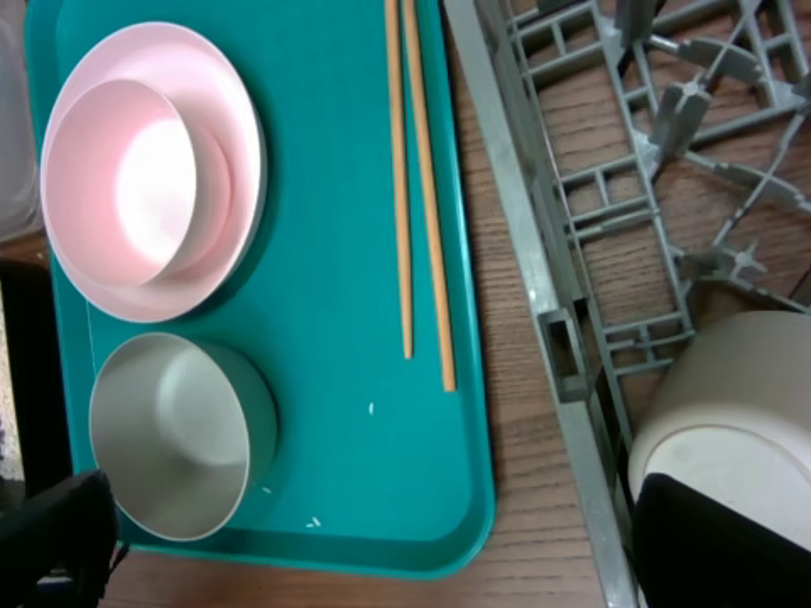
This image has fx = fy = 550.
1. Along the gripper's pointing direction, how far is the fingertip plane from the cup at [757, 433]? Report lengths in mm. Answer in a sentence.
Depth-wise, along the approach, the cup at [757, 433] lies in front of the fingers by 47 millimeters.
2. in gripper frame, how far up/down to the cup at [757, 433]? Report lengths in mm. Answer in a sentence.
In the gripper frame, the vertical correction needed to align with the cup at [757, 433] is 21 millimeters down.
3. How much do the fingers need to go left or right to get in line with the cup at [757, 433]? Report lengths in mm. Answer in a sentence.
Seen from the wrist camera, the cup at [757, 433] is offset from the fingertips by 103 millimeters right.
